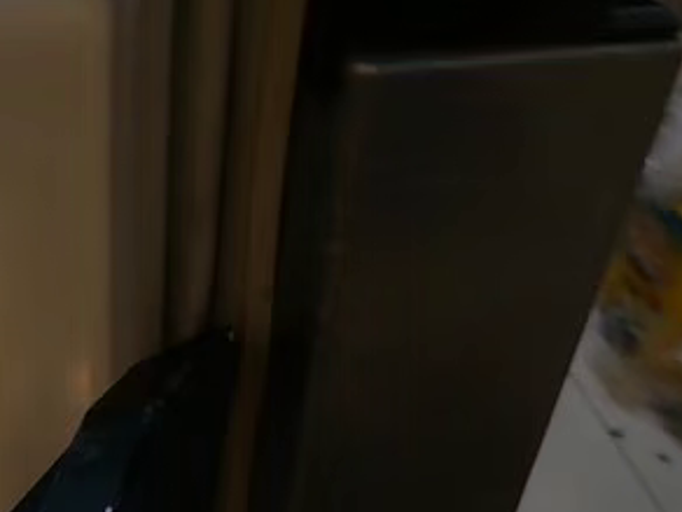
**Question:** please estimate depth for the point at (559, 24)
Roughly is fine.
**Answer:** approximately 0.09 meters

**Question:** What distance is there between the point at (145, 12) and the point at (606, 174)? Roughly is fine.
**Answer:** approximately 0.05 meters

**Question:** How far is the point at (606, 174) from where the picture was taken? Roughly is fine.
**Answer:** approximately 0.11 meters

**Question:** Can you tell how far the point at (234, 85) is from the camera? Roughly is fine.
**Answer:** approximately 0.09 meters

